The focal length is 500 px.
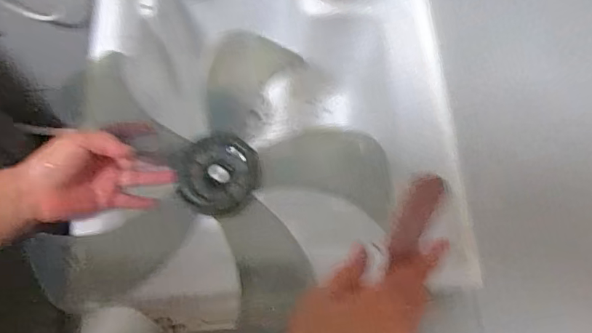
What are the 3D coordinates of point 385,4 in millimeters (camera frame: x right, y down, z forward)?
(120, -219, 680)

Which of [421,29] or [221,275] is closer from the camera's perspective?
[221,275]

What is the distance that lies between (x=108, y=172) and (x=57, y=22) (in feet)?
1.462

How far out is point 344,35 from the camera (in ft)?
2.394

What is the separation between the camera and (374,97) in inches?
32.41

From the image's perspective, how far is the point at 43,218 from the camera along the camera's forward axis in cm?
46.0

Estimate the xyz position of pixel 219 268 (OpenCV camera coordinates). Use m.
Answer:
(-0.077, 0.102, 0.504)

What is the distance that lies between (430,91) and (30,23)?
0.652m

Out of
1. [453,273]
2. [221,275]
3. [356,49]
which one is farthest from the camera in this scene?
[356,49]

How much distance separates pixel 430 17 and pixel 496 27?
0.291 feet

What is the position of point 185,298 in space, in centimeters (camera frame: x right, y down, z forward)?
(-10.9, 13.0, 49.3)

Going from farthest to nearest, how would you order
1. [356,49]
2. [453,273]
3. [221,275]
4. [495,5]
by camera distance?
[356,49] → [495,5] → [453,273] → [221,275]

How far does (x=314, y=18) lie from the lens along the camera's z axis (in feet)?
2.295

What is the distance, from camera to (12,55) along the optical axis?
2.929ft

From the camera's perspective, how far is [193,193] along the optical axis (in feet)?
1.721

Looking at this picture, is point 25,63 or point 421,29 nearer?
point 421,29

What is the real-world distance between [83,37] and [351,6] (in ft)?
1.620

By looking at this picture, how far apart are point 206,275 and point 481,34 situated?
49.8cm

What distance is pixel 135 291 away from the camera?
47.9 centimetres

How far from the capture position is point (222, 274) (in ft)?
1.648

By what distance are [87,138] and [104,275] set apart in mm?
132

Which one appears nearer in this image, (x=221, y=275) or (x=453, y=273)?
(x=221, y=275)

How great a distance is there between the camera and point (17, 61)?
908 millimetres
